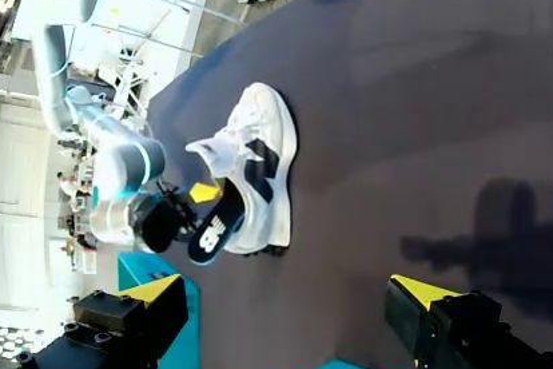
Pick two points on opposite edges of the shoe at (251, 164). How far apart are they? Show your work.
Physical size ≈ 23.2 cm
Opposite edges: (231, 112), (283, 247)
Size in pixels = √((283 - 231)² + (247 - 112)²) = 145 px
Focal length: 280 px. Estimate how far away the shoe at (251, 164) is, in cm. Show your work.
Distance from the camera = focal length · physical size / size in pixels = 280 · 23.2 / 145 = 44.8 cm
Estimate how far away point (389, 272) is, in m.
0.320
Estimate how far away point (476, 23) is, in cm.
26.2
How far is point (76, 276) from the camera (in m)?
5.075
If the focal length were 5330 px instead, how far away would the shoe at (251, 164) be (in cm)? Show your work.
Distance from the camera = focal length · physical size / size in pixels = 5330 · 23.2 / 145 = 852.8 cm
